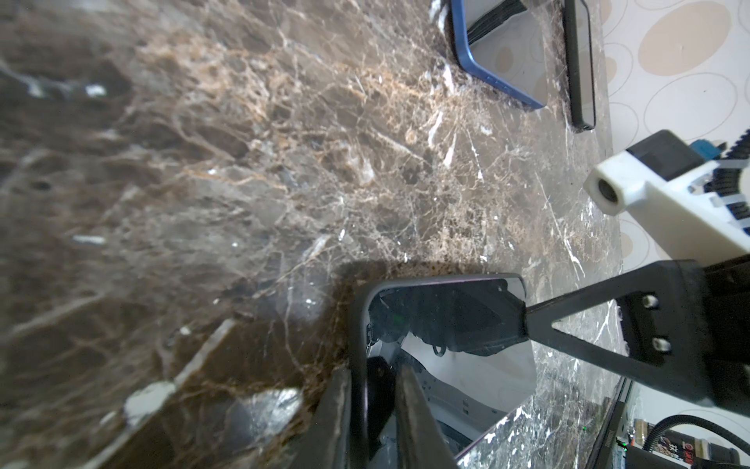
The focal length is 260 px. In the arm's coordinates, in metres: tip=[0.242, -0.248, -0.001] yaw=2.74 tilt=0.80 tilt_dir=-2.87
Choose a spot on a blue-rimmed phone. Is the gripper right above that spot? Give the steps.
Blue-rimmed phone: pixel (499, 53)
Spot straight below the gripper: (369, 386)
Error right in the picture ≈ 0.135 m
Error up in the picture ≈ 0.175 m
Picture right, in the arm's axes = (cos(yaw), sin(yaw)) = (cos(2.74), sin(2.74)) = (-0.920, 0.391)
Picture up, in the arm's axes = (-sin(yaw), cos(yaw)) = (-0.391, -0.920)
Move = error right × picture right + error up × picture up = 0.135 × (-0.920, 0.391) + 0.175 × (-0.391, -0.920) = (-0.193, -0.108) m
Target = tip + move = (0.242, -0.248) + (-0.193, -0.108) = (0.049, -0.356) m
Length of the move = √((-0.193)² + (-0.108)²) = 0.221 m
Lined up (within 0.02 m)? 0.221 ≥ 0.02, so no
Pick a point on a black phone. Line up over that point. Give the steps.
Black phone: pixel (580, 61)
Spot straight below the gripper: (369, 386)
Error right in the picture ≈ 0.333 m
Error up in the picture ≈ 0.245 m
Picture right, in the arm's axes = (cos(yaw), sin(yaw)) = (cos(2.74), sin(2.74)) = (-0.920, 0.391)
Picture up, in the arm's axes = (-sin(yaw), cos(yaw)) = (-0.391, -0.920)
Move = error right × picture right + error up × picture up = 0.333 × (-0.920, 0.391) + 0.245 × (-0.391, -0.920) = (-0.402, -0.095) m
Target = tip + move = (0.242, -0.248) + (-0.402, -0.095) = (-0.160, -0.343) m
Length of the move = √((-0.402)² + (-0.095)²) = 0.413 m
Already lined up (within 0.02 m)? 0.413 ≥ 0.02, so no
